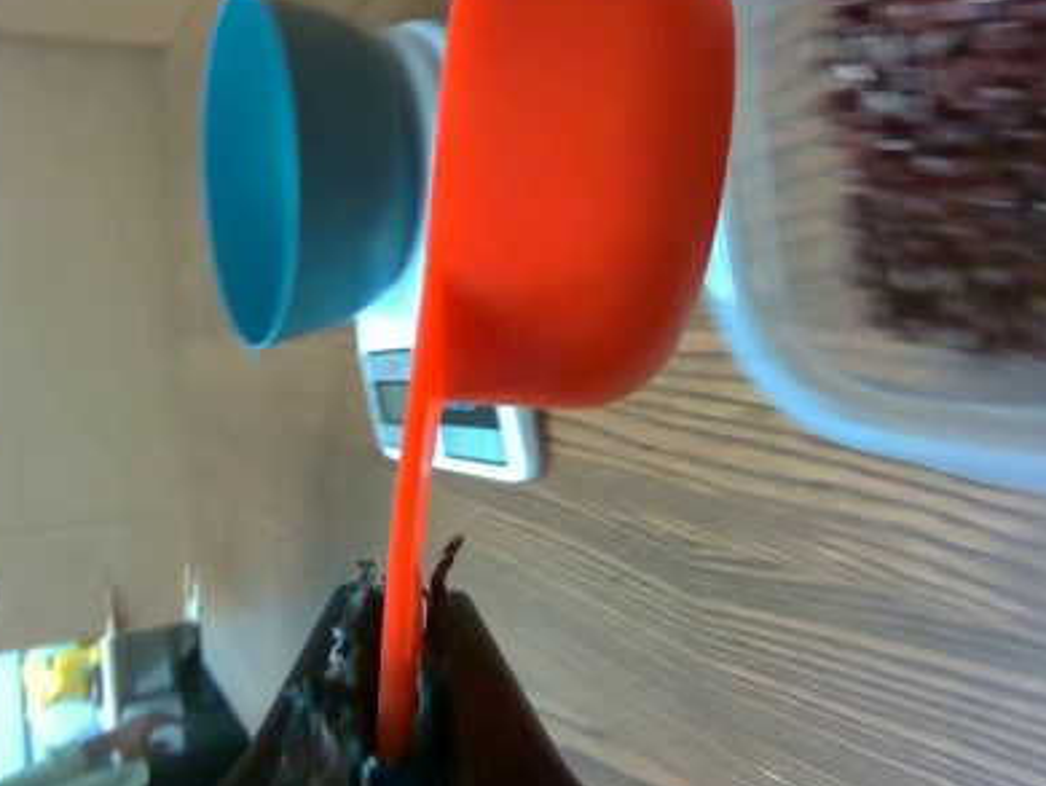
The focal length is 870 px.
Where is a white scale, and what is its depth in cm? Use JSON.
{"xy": [489, 435], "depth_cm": 38.8}
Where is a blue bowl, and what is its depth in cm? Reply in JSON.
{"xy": [315, 178], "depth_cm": 33.7}
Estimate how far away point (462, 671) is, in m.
0.071
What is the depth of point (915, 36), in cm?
17.1
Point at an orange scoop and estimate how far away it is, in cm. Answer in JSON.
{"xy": [588, 60], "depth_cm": 9.1}
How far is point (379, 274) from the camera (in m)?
0.382
